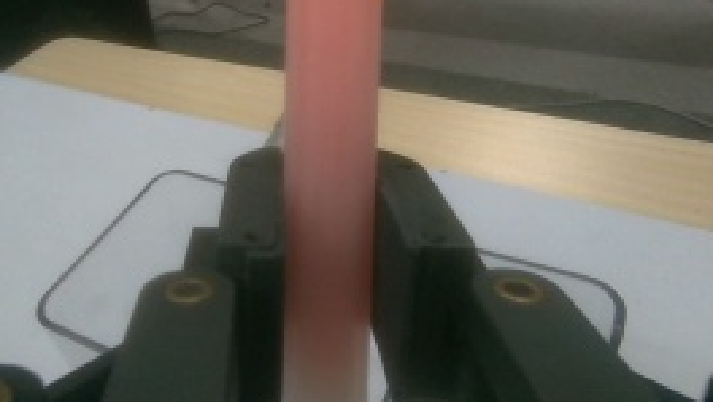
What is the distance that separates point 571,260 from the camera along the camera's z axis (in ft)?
0.931

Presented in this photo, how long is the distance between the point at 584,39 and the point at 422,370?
1.879 meters

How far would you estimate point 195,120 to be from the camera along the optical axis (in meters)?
0.371

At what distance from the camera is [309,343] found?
0.089 meters

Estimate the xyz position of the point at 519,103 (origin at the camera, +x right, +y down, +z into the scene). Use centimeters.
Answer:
(40.7, -25.1, 155.6)

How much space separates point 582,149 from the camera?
37.1cm

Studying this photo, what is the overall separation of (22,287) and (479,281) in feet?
0.883

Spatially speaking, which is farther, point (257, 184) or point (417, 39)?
point (417, 39)

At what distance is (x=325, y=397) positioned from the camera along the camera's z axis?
0.292ft

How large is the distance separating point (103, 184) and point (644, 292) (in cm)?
27.7

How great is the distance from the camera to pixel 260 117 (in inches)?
15.96

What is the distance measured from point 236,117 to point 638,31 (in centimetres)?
170.7

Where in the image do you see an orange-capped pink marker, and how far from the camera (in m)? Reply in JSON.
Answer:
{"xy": [333, 168], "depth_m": 0.084}

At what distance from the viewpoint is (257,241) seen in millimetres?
74

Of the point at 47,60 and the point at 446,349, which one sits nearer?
the point at 446,349

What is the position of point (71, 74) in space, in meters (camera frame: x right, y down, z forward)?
(-0.241, -0.107, 0.461)

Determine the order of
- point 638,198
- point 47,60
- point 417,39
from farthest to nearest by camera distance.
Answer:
point 417,39, point 47,60, point 638,198

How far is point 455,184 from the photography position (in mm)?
322
